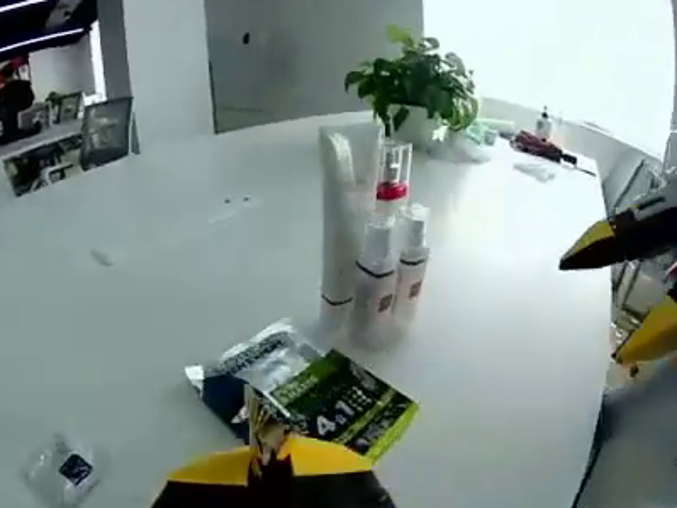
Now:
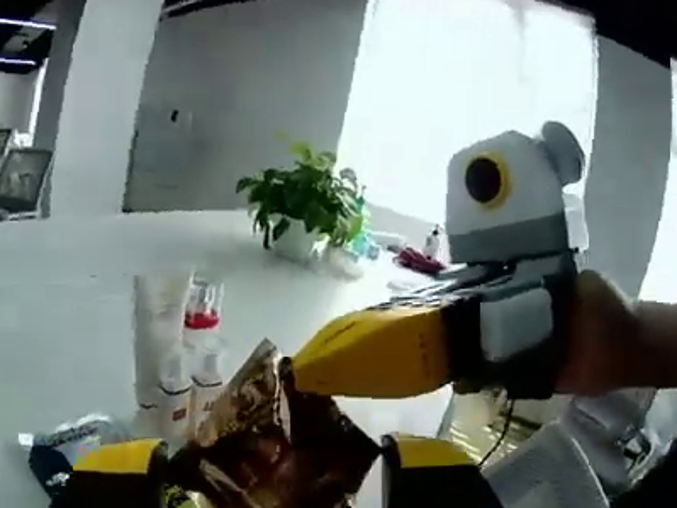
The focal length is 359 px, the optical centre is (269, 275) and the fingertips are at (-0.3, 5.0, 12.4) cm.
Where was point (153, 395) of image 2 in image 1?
[347, 286]
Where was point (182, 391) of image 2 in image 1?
[389, 272]
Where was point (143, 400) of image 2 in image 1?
[333, 295]
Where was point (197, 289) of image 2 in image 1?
[385, 152]
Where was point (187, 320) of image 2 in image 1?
[378, 190]
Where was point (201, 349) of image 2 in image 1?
[404, 218]
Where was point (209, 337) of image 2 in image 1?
[405, 206]
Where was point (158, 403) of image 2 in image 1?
[356, 295]
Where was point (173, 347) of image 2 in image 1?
[369, 223]
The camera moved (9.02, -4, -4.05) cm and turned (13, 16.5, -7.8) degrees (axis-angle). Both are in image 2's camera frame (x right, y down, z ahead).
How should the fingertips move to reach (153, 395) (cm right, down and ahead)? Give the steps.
Match in image 1: (347, 286)
Lens distortion: too large to triangulate
Estimated depth ≈ 33.1 cm
Right of the camera ≈ -11.6 cm
Down from the camera ≈ 11.9 cm
From the fingertips = (right, down, depth) − fingertips = (-11.6, 11.9, 33.1) − (-0.3, 5.0, 12.4) = (-11.3, 6.9, 20.7) cm
If I closed now, would that point be between the fingertips? no
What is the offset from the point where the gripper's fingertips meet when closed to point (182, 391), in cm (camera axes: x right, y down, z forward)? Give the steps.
Match in image 1: (389, 272)
Lens distortion: too large to triangulate
Estimated depth ≈ 31.4 cm
Right of the camera ≈ -8.1 cm
Down from the camera ≈ 10.7 cm
From the fingertips = (right, down, depth) − fingertips = (-8.1, 10.7, 31.4) − (-0.3, 5.0, 12.4) = (-7.8, 5.7, 19.0) cm
If I closed now, would that point be between the fingertips? no
